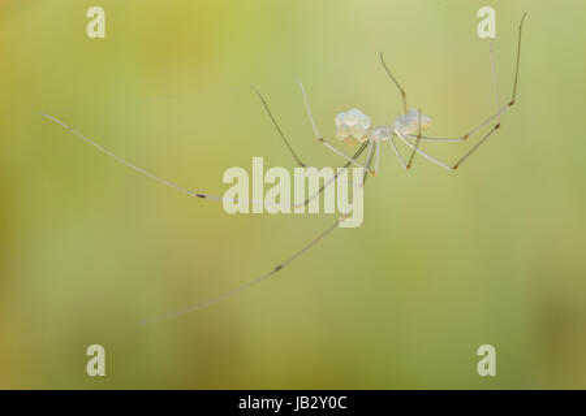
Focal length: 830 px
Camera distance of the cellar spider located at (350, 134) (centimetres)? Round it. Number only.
8

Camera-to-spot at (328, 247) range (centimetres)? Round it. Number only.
10

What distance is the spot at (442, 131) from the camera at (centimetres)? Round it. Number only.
9

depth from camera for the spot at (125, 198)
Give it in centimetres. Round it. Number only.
9

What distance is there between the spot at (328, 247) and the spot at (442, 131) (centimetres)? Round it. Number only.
2

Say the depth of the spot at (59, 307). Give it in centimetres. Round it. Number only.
9

